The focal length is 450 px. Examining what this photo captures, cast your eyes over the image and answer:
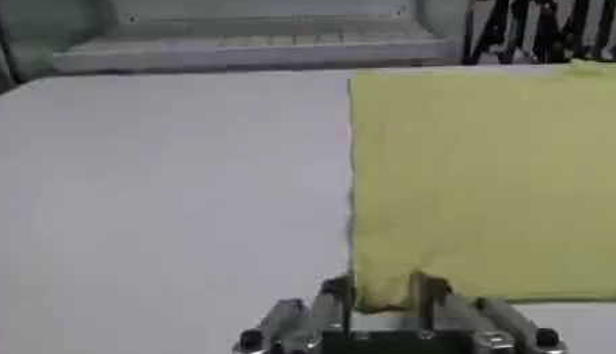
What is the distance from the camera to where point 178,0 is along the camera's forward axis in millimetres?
1339

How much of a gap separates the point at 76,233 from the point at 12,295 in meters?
0.05

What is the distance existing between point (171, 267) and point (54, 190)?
5.09 inches

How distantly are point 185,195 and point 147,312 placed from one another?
101mm

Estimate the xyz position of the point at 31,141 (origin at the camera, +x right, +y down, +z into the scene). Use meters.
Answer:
(-0.221, -0.028, 0.387)

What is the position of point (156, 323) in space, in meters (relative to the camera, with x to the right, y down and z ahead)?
(-0.065, 0.064, 0.202)

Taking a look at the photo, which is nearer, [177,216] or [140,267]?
[140,267]

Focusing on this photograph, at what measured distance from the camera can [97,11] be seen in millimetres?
1287

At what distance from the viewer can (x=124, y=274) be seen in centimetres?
23.2

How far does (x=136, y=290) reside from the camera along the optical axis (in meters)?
0.22

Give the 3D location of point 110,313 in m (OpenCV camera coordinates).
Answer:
(-0.087, 0.061, 0.209)

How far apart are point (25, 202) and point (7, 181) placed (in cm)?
4.0

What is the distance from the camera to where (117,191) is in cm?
30.5

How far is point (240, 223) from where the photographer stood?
265 mm

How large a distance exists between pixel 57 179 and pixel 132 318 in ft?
0.53

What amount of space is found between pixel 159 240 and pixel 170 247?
0.01 meters

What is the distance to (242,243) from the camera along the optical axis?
0.814 ft

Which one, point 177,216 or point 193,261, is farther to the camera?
point 177,216

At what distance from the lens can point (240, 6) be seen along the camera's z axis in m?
1.34

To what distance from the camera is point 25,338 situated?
20.1 cm
